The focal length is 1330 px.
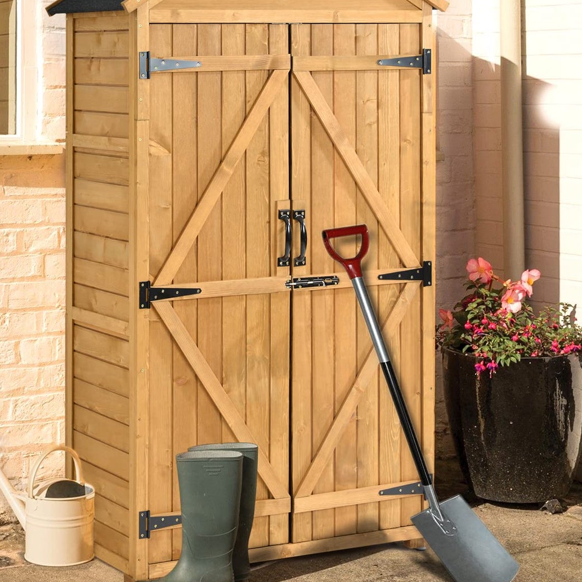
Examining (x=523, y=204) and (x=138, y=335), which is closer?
(x=138, y=335)

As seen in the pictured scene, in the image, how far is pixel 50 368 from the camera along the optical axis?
584cm

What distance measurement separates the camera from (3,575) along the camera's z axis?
203 inches

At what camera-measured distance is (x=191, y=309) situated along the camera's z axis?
16.5 feet

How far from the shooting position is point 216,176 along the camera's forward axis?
502 cm

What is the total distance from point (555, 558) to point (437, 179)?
223 centimetres

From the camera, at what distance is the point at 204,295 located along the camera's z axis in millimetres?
5052

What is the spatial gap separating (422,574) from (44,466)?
5.82ft

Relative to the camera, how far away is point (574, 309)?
6421mm

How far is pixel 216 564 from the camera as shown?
4861 mm

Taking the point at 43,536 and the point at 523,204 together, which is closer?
the point at 43,536

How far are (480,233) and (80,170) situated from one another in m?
2.44

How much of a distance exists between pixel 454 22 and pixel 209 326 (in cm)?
255

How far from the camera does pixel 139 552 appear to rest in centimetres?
502

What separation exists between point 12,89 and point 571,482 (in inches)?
119

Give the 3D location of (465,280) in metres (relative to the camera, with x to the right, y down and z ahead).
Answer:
(0.90, -0.06, 6.91)

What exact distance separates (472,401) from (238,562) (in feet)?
4.88

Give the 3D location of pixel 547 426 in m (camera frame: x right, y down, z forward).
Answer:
(1.13, 0.60, 5.90)

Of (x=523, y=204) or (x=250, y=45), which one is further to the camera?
(x=523, y=204)

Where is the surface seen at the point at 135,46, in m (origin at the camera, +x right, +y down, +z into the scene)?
(-0.57, -0.89, 4.82)

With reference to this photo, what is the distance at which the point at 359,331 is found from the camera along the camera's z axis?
212 inches
